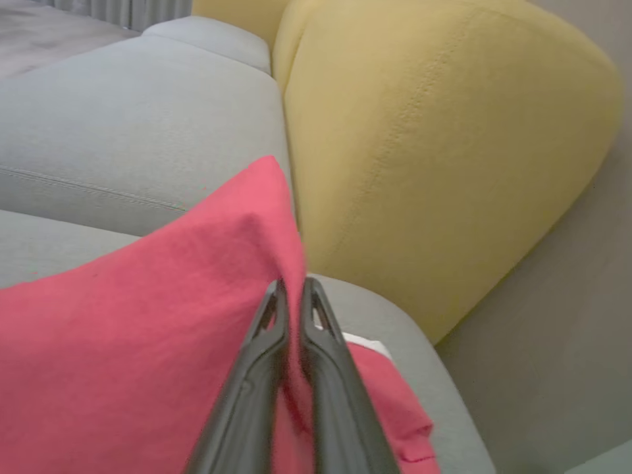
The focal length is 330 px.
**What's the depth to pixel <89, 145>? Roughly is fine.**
0.42 m

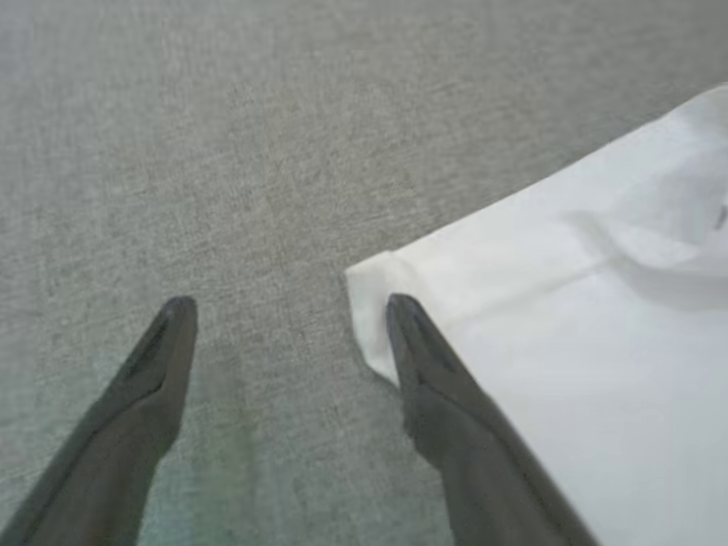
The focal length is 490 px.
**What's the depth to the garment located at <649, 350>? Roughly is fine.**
0.12 m

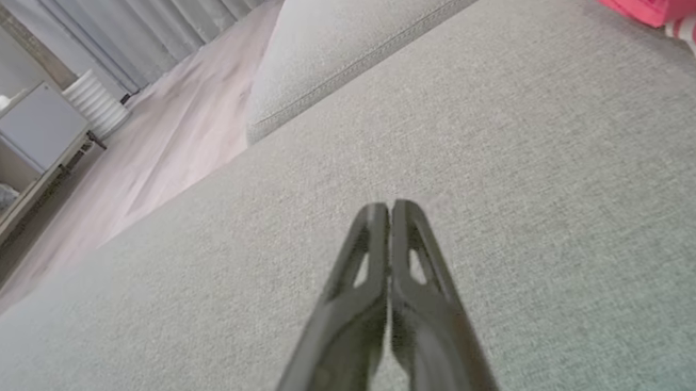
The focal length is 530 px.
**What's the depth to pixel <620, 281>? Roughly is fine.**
0.16 m

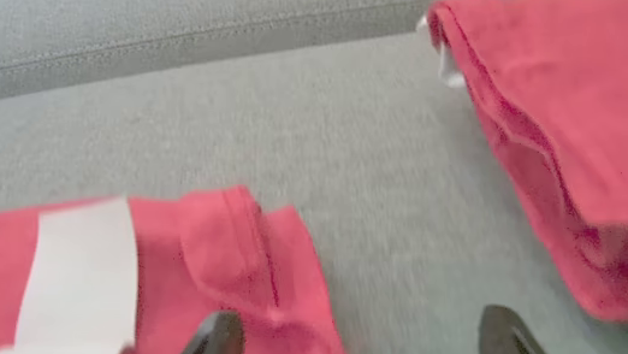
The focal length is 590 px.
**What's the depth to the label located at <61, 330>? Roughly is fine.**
0.13 m

